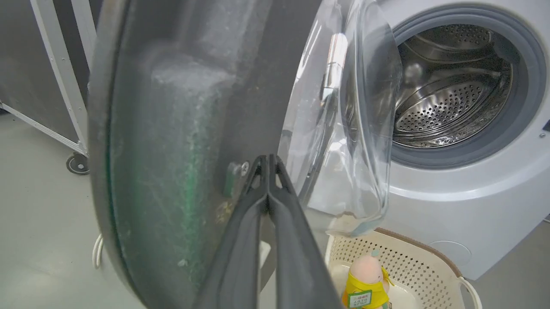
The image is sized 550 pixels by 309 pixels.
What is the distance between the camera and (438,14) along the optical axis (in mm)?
370

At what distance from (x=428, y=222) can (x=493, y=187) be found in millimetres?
167

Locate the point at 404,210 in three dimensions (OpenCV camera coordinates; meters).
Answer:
(0.356, 0.165, 0.546)

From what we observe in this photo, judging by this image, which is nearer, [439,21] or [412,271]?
[439,21]

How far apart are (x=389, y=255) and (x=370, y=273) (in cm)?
15.8

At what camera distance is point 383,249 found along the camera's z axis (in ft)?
1.816

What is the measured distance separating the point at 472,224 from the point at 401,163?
0.737 feet

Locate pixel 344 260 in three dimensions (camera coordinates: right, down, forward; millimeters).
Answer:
(204, 310, 574)

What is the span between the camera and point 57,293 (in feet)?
1.601

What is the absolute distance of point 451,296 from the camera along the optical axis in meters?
0.440

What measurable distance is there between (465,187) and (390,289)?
32.5 centimetres

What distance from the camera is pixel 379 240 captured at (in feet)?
1.791

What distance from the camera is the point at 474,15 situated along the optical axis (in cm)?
34.8

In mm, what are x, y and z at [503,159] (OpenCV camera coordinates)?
(498, 22, 418)

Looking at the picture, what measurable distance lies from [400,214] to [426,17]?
1.534 ft

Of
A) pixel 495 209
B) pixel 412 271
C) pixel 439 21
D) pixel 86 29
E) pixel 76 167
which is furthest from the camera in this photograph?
pixel 76 167

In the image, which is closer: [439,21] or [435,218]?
[439,21]

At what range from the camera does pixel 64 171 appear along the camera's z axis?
88.5 centimetres

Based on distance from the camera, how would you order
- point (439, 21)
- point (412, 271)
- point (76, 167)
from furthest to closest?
point (76, 167) → point (412, 271) → point (439, 21)

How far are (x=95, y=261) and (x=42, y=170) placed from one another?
2.055 ft

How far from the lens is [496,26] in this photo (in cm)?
33.8

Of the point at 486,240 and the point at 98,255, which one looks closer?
the point at 486,240

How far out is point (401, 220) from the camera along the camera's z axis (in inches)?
22.19
